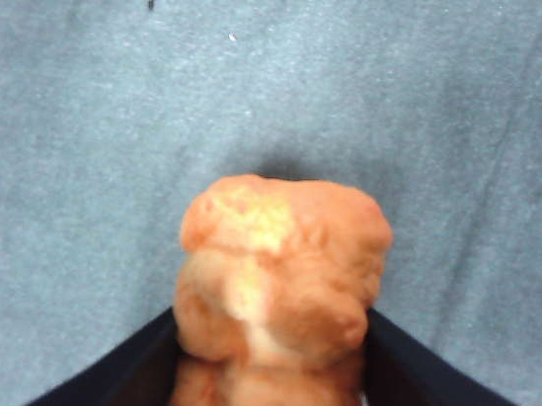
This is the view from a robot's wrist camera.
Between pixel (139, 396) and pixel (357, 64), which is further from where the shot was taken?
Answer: Pixel (357, 64).
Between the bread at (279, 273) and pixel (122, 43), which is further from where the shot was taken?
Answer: Pixel (122, 43).
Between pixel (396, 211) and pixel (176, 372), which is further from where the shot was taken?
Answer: Pixel (396, 211).
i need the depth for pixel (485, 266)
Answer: About 14.3 centimetres.
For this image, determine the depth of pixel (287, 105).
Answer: About 15.2 centimetres.
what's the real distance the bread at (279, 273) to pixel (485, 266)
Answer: About 8.1 centimetres.
